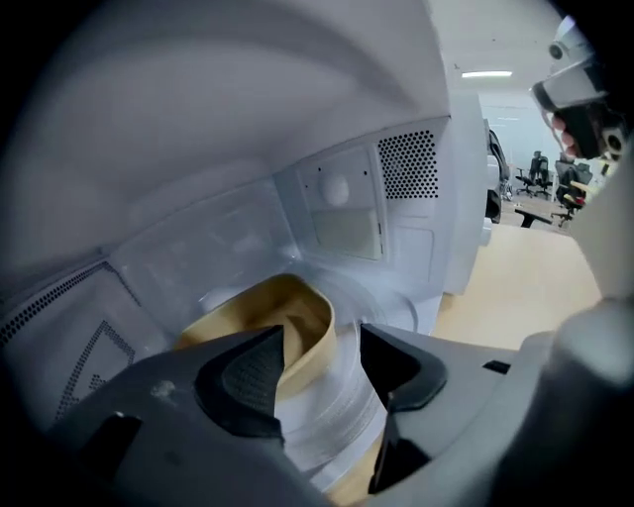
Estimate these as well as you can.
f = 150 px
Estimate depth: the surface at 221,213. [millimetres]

429 millimetres

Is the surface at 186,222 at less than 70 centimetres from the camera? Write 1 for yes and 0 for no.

1

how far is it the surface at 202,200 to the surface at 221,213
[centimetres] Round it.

7 centimetres

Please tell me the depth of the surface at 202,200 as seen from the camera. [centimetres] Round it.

38 centimetres

